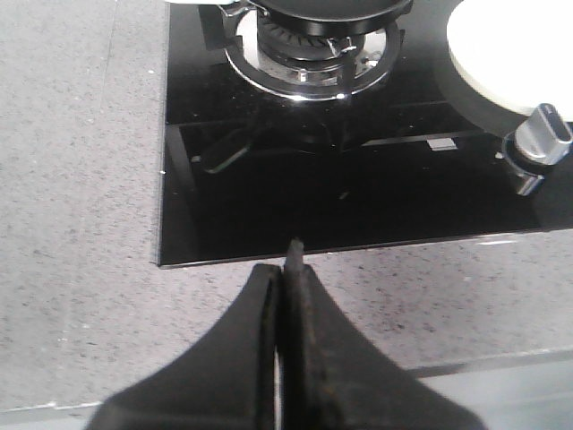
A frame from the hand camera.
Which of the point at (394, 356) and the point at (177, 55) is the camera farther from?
The point at (177, 55).
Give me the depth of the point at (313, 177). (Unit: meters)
About 0.364 m.
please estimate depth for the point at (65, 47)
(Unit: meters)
About 0.459 m.
